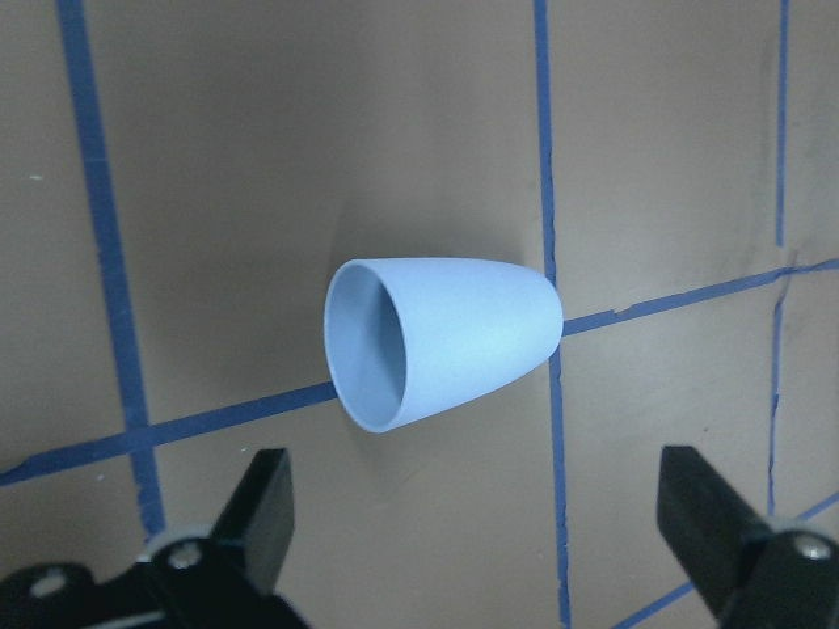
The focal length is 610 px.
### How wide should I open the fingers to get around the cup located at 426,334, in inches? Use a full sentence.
The cup located at 426,334 has a width of 2.7 inches.

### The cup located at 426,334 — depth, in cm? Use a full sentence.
In camera coordinates, the cup located at 426,334 has a depth of 25.5 centimetres.

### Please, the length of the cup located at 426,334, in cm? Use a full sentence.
The real-world length of the cup located at 426,334 comes to approximately 11.6 centimetres.

